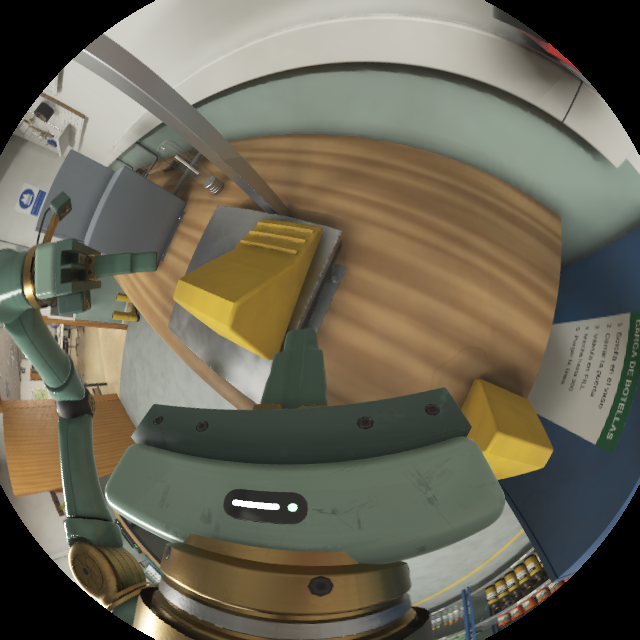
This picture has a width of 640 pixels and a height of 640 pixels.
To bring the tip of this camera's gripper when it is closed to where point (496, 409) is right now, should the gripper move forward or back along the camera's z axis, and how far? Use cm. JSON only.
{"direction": "forward", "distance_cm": 2.3}

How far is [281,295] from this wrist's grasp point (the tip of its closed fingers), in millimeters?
116

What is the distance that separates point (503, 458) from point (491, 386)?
110 millimetres

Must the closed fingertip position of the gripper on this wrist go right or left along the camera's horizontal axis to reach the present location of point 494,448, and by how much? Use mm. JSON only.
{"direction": "right", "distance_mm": 187}

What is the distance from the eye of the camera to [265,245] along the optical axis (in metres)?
0.276

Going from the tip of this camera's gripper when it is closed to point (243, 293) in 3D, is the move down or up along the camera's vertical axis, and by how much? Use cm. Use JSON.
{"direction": "up", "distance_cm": 4.1}

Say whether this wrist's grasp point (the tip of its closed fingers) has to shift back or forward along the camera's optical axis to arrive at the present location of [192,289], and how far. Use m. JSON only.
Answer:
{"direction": "forward", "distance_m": 0.057}

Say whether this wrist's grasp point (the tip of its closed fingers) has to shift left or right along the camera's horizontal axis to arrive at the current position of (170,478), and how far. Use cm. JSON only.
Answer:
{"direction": "left", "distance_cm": 2.8}

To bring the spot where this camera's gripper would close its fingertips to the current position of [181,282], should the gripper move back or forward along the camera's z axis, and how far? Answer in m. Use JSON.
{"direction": "forward", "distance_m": 0.065}

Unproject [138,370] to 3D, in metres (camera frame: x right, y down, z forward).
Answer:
(-2.169, 0.604, 1.903)

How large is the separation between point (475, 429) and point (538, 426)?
9.8 cm

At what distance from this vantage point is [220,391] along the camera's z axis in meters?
0.385

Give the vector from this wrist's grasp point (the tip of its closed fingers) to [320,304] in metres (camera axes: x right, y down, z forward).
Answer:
(0.013, -0.039, 0.182)

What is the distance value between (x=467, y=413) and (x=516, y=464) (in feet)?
0.342

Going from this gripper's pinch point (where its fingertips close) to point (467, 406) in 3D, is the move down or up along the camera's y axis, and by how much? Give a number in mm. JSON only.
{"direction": "down", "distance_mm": 105}

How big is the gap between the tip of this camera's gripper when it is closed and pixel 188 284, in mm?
159

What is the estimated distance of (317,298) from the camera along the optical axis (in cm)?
33.0

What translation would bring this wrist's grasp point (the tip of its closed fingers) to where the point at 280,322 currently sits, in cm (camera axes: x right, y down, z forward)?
(-3.9, -1.2, 12.2)

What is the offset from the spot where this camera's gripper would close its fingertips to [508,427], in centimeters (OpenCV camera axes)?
(21.0, 9.8, -0.5)

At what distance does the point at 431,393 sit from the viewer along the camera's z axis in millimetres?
61
